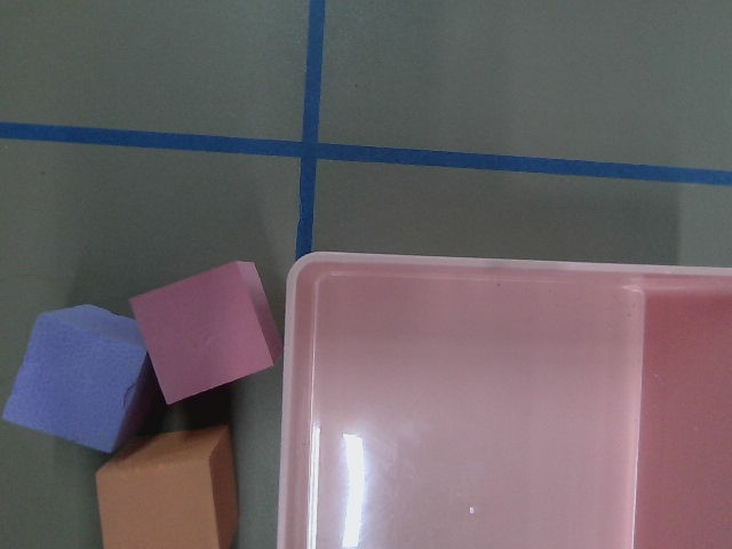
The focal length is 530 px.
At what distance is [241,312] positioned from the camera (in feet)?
0.928

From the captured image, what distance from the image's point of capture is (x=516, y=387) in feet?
1.159

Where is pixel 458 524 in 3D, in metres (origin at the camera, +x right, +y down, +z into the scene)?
(0.061, 0.168, 0.352)

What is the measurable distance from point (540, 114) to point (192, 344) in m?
0.264

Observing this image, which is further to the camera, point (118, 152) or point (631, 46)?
point (631, 46)

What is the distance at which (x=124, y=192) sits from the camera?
0.335m

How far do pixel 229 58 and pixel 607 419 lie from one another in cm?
34.6

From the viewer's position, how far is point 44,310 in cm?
33.3

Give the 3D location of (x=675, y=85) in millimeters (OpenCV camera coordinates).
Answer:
(212, -128, 360)

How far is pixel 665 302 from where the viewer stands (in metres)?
0.343

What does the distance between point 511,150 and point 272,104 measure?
0.160 m

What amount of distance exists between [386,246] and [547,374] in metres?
0.139

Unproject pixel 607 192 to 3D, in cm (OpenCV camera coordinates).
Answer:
(16.4, -5.4, 35.8)

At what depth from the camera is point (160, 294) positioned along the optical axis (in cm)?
28.0

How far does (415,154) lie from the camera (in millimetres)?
348

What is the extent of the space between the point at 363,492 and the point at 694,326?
0.232m

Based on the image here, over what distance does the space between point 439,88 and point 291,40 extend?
0.332ft

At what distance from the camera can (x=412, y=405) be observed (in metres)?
0.348

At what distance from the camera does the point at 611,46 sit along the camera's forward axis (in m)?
0.356
